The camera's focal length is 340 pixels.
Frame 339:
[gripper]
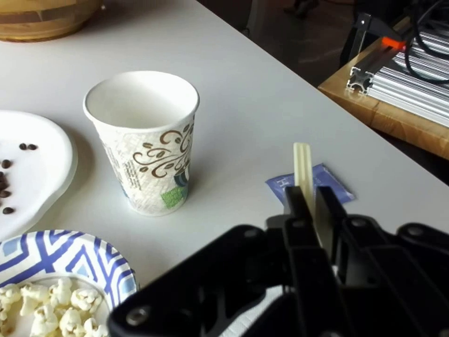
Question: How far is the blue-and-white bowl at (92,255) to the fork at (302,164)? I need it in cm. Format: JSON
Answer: {"value_cm": 18.5}

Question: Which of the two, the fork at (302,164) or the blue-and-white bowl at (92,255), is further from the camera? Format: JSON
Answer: {"value": "blue-and-white bowl"}

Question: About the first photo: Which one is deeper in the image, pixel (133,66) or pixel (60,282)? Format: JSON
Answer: {"value": "pixel (133,66)"}

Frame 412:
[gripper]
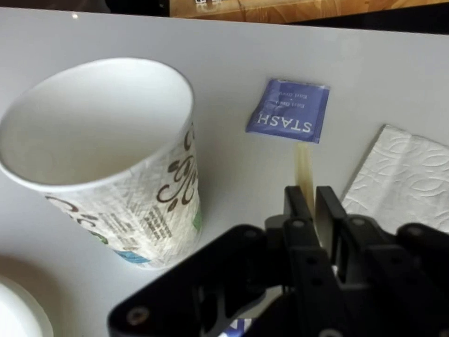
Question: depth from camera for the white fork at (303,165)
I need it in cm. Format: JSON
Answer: {"value_cm": 17.3}

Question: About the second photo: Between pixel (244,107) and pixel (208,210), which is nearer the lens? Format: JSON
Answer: {"value": "pixel (208,210)"}

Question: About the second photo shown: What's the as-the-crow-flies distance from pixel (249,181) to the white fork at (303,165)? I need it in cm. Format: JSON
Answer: {"value_cm": 9.9}

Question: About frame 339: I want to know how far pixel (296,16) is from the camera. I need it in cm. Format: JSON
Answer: {"value_cm": 283.5}

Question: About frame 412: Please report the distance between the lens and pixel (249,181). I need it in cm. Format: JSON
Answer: {"value_cm": 26.9}

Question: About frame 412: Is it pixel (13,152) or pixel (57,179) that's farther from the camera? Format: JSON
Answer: {"value": "pixel (57,179)"}

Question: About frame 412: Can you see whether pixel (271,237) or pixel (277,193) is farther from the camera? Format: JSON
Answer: {"value": "pixel (277,193)"}

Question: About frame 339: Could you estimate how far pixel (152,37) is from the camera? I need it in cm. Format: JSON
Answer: {"value_cm": 63.0}

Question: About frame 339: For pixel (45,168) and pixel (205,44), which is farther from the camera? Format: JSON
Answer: {"value": "pixel (205,44)"}

